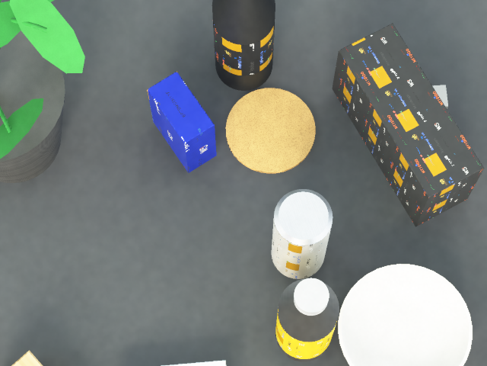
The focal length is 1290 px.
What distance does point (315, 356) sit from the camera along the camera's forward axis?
4.050ft

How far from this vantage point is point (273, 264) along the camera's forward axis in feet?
4.204

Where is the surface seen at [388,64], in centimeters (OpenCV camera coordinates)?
(14.0, -11.4, 124.0)

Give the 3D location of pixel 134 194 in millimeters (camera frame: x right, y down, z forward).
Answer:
(-111, 12, 1304)

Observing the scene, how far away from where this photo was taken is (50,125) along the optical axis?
47.10 inches

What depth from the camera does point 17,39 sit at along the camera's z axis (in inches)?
48.16

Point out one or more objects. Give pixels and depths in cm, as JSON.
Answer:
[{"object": "bottle", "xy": [306, 319], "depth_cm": 112.0}, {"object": "can", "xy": [300, 233], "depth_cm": 115.2}]

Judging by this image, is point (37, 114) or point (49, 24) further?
point (37, 114)

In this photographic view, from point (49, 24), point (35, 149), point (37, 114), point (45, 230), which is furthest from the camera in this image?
point (45, 230)

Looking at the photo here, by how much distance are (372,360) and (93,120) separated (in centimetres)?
37.6

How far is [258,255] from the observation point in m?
1.284

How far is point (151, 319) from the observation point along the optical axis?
126.5cm

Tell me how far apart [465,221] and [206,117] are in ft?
0.932

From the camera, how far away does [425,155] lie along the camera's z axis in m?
1.211

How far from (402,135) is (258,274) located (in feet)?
0.660

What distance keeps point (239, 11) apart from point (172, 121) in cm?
12.7

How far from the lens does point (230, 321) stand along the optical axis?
1.264 metres

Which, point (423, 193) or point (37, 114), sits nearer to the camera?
point (37, 114)
